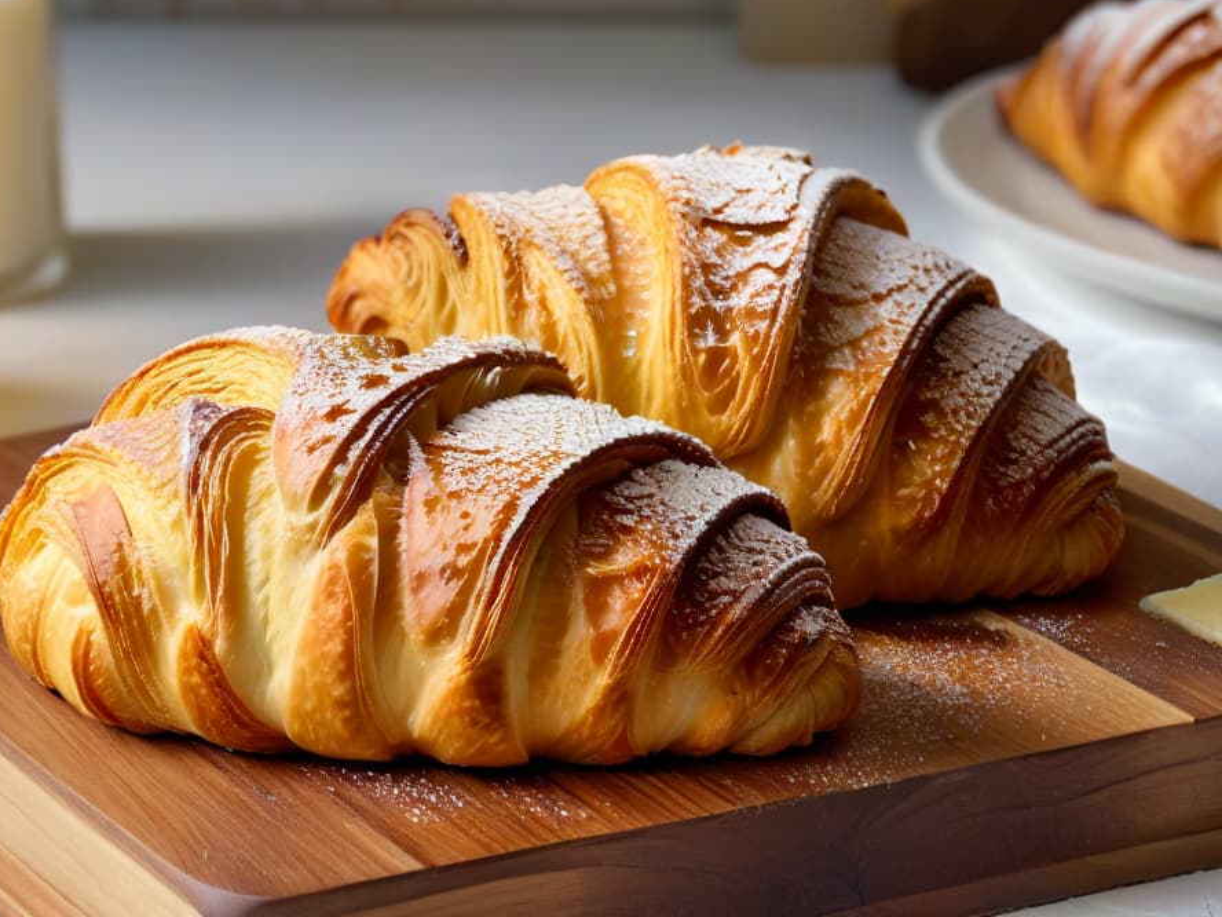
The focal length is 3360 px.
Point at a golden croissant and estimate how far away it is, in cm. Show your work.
Pixel: (413, 567)
Edge pixels: (4, 518), (844, 624)
Apparent size = sqrt((844 - 4)^2 + (624 - 518)^2) = 847 px
Real size ≈ 14.0 cm
Depth = focal length * real size / apparent size = 3360 * 14.0 / 847 = 55.5 cm
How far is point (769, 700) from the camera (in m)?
0.555
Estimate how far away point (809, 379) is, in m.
0.619
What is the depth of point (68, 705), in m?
0.572
